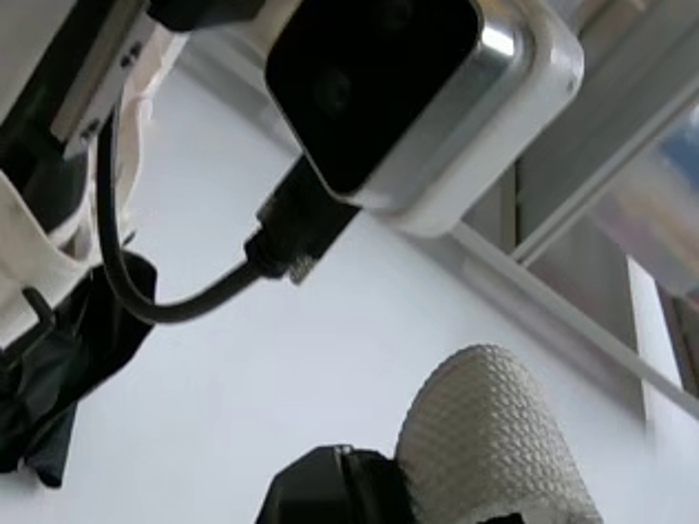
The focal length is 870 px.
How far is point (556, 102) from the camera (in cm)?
15.7
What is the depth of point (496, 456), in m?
0.079
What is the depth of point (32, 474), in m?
0.924
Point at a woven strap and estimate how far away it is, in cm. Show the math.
Position in the image: (498, 463)
Edges: (412, 499), (570, 458)
Size in pixels = √((570 − 412)² + (499 − 458)²) = 163 px
Physical size ≈ 1.5 cm
Depth = focal length × physical size ÷ size in pixels = 870 × 1.5 ÷ 163 = 8.0 cm
